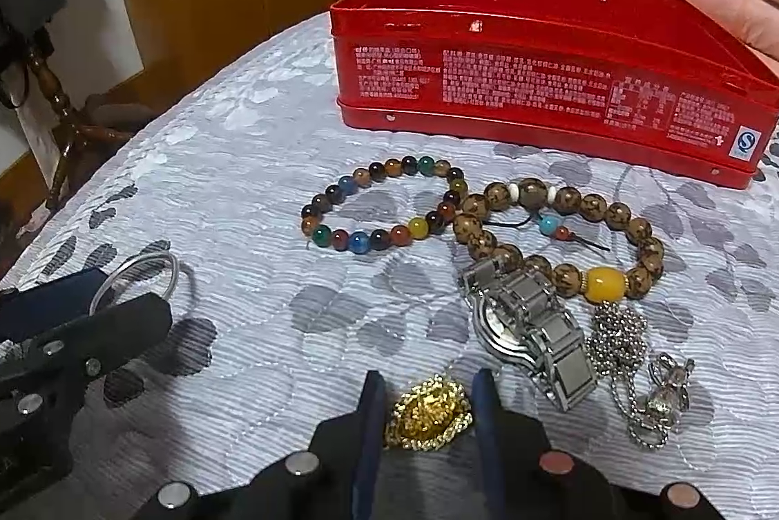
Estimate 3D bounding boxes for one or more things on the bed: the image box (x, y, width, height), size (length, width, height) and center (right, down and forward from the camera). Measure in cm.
- silver wristwatch: [459, 257, 138, 154]; [5.6, 2.3, 1.9]; [4.1, 2.1, 12.4] cm

